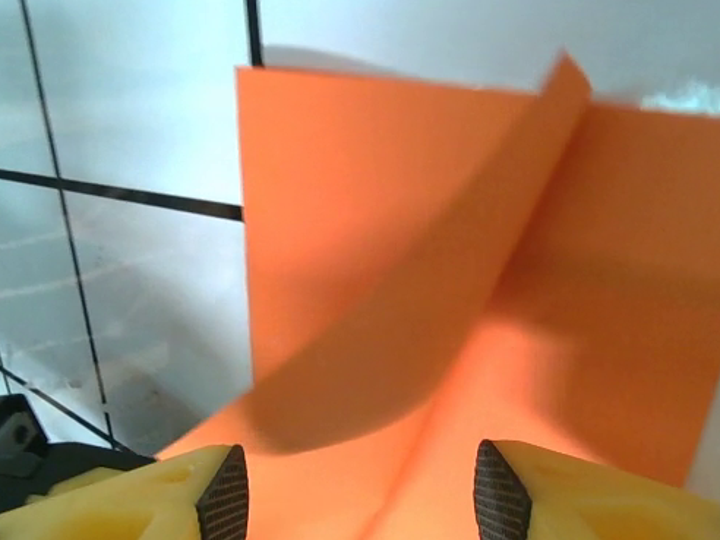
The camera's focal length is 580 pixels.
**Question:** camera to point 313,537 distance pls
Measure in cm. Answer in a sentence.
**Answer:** The z-distance from the camera to point 313,537 is 13.8 cm.

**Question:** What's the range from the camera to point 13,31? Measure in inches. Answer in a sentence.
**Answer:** From the viewpoint of this photo, point 13,31 is 7.0 in away.

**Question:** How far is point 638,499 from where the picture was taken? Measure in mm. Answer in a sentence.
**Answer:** From where the picture was taken, point 638,499 is about 71 mm away.

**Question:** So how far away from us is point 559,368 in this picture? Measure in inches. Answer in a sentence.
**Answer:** From where the picture was taken, point 559,368 is about 3.8 in away.

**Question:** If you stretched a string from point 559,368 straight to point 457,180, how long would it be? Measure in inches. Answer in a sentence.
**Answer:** Taking depth into account, point 559,368 and point 457,180 are 1.4 in apart.

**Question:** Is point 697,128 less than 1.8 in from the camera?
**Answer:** No.

